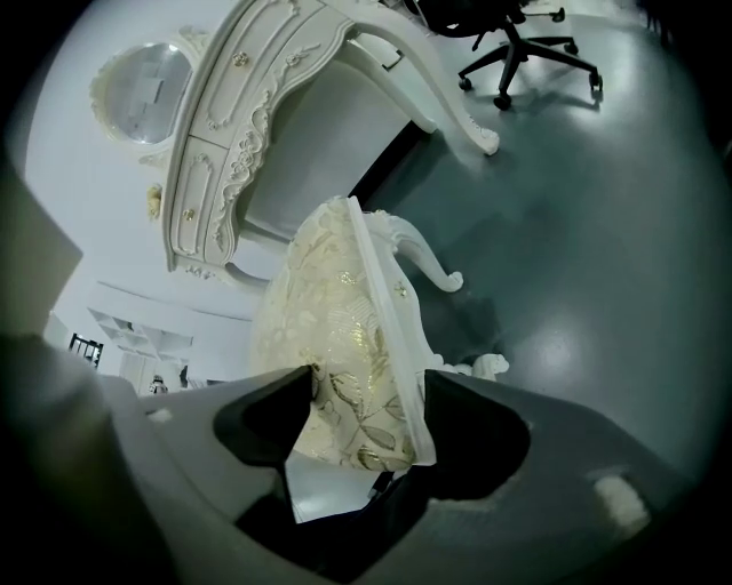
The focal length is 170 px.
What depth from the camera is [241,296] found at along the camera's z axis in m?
1.232

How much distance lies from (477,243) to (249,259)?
3.753 ft

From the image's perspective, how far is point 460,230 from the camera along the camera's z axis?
493 mm

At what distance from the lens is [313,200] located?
85.3 centimetres

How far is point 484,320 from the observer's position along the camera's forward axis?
394mm

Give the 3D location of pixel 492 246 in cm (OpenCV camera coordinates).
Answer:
(34.3, -11.5, 40.9)

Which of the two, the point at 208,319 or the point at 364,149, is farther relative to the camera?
the point at 208,319

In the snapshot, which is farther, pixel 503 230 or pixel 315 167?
pixel 315 167

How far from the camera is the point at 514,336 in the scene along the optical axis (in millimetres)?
330

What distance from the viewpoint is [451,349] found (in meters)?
0.444

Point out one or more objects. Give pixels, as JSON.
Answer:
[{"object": "black office chair", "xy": [516, 45]}]

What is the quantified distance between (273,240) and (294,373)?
0.978 metres

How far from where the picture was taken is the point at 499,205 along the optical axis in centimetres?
40.4

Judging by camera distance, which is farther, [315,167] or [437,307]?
[315,167]

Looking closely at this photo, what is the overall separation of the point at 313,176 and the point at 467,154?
2.242 ft

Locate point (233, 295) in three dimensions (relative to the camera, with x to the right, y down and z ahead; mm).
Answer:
(-1064, 59, 1190)

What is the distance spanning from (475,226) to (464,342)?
1.106 ft

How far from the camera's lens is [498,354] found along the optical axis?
0.348m
